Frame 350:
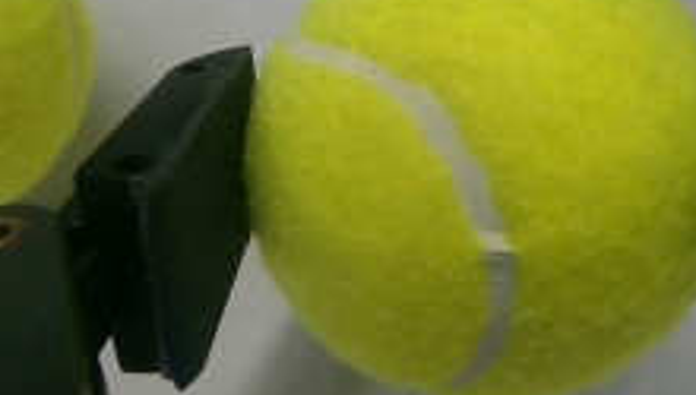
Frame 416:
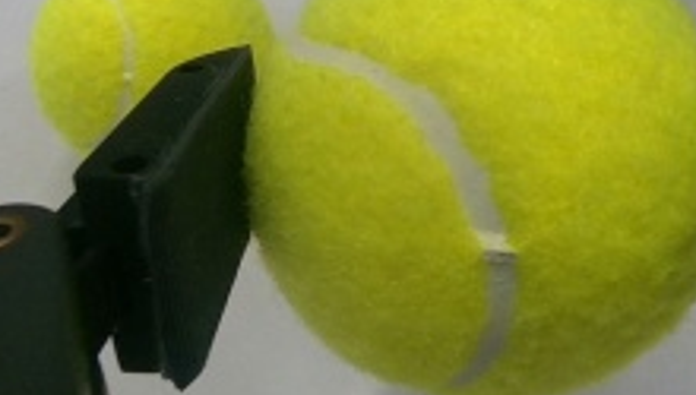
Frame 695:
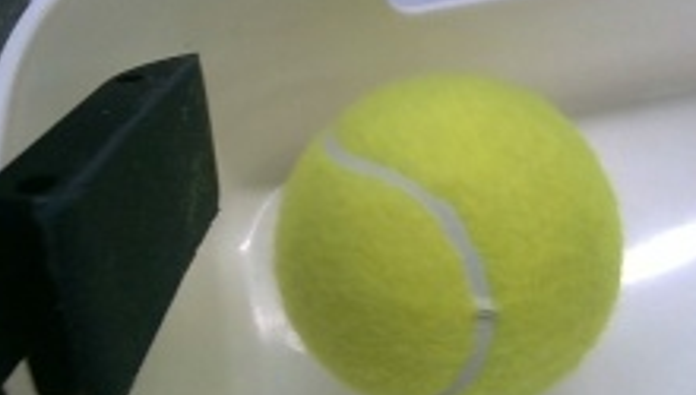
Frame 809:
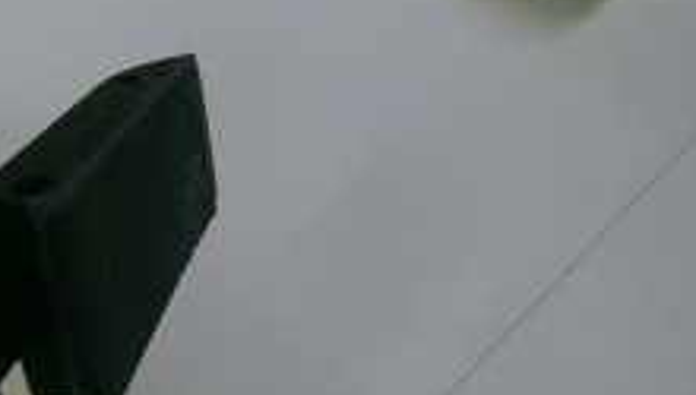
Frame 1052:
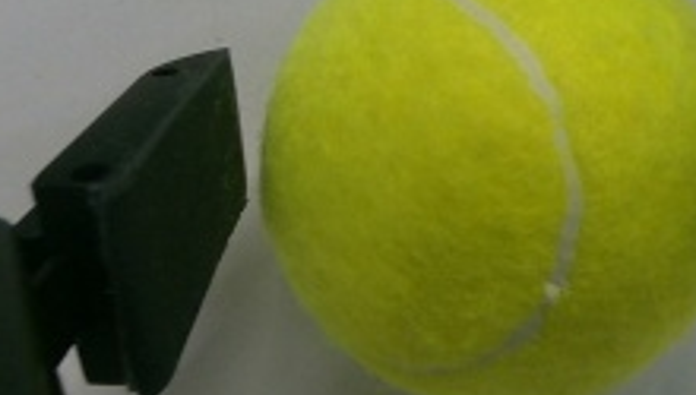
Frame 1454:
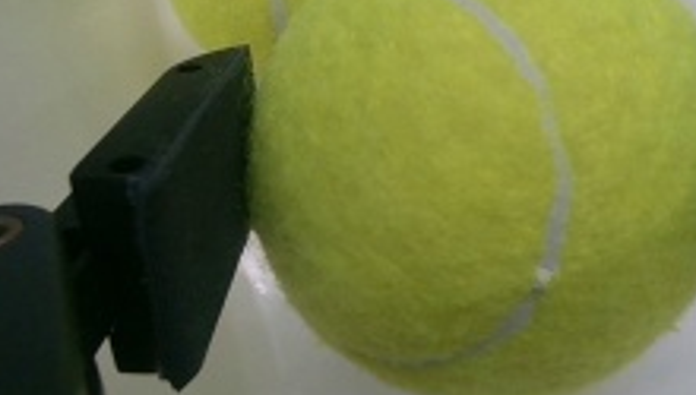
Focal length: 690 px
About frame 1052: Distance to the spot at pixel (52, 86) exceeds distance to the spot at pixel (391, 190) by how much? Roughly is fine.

About 6 cm.

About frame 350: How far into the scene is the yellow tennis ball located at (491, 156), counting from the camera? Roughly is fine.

It's about 6 cm away.

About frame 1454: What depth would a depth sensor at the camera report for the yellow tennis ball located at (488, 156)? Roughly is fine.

The yellow tennis ball located at (488, 156) sits about 6 cm away.

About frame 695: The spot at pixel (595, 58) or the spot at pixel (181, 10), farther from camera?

The spot at pixel (595, 58), I'd say.

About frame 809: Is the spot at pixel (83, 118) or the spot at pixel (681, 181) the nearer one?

the spot at pixel (83, 118)

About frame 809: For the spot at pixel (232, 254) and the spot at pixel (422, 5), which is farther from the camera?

The spot at pixel (422, 5).

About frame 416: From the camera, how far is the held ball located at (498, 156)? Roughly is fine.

It's 6 cm away.

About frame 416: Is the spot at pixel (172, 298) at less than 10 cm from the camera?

yes

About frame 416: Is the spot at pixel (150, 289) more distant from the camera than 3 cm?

yes

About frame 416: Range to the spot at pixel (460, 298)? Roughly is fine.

I'd say 6 cm.

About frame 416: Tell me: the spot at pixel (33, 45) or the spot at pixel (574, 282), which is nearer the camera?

the spot at pixel (574, 282)

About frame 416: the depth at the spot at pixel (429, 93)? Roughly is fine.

The spot at pixel (429, 93) sits about 6 cm away.

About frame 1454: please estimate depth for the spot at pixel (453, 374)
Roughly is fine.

The spot at pixel (453, 374) sits about 7 cm away.

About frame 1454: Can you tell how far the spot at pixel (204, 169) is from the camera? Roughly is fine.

Close to 9 cm.

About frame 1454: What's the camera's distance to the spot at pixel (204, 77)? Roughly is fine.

That's 10 cm.

